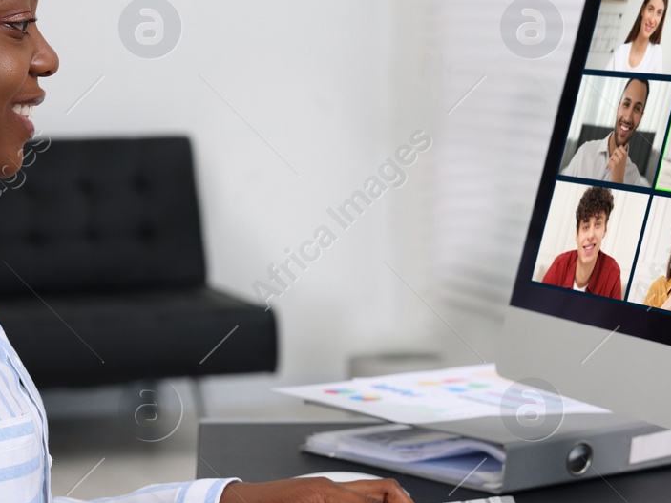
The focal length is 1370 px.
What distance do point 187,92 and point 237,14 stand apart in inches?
11.9

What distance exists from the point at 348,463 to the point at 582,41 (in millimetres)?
503

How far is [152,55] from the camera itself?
446cm

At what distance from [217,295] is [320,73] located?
2.88 ft

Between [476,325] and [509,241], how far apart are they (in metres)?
0.36

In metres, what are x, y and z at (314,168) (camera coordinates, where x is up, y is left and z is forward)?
(0.28, 0.07, 4.64)

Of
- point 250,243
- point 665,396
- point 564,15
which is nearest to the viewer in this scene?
point 665,396

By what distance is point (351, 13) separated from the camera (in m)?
4.63

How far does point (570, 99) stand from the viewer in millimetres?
1413

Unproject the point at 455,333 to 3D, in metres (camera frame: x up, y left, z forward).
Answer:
(-0.27, -0.40, 4.55)

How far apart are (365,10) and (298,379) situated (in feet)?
4.22

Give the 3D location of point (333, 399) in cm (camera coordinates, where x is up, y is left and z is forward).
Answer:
(-16, 0, 148)

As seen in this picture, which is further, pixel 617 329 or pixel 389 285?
pixel 389 285

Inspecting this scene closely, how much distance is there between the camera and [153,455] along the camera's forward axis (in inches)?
163

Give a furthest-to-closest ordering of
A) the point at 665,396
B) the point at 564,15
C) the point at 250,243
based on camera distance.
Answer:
1. the point at 250,243
2. the point at 564,15
3. the point at 665,396

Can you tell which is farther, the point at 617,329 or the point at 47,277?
the point at 47,277

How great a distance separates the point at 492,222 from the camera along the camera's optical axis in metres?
4.24

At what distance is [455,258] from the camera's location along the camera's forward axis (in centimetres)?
447

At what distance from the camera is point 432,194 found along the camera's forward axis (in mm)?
4558

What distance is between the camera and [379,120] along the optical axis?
15.3 feet

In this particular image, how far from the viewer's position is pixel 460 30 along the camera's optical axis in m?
4.36

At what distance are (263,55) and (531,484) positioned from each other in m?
3.33
